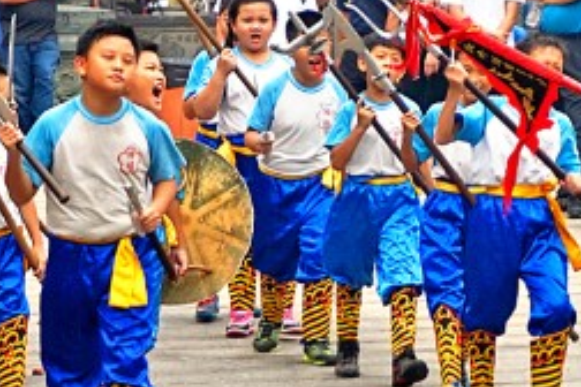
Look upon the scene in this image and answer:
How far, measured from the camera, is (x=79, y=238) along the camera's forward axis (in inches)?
340

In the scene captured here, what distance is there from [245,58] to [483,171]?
2302mm

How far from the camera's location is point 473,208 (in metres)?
9.87

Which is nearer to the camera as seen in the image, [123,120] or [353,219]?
[123,120]

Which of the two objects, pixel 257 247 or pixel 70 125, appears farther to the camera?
pixel 257 247

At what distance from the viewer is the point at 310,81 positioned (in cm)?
1161

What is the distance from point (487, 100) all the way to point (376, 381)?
1.94m

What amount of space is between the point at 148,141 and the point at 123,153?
101mm

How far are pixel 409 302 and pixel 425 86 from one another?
3.21 meters

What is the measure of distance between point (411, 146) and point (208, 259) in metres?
0.94

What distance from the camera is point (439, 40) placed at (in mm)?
9742

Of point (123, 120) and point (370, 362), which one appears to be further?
point (370, 362)

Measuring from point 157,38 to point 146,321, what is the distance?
12.6 m

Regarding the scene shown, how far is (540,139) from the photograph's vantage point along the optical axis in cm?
986

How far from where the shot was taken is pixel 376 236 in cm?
1100

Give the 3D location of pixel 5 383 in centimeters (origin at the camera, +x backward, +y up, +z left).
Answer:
(-1008, -65, 98)

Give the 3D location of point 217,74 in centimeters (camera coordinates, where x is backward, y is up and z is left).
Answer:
(-1133, 46, 28)

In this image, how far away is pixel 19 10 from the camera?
16.2 m

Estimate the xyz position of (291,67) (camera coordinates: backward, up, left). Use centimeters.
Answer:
(-1171, 50, 0)

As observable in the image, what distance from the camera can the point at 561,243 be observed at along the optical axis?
9773mm

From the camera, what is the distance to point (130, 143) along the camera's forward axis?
8669 millimetres
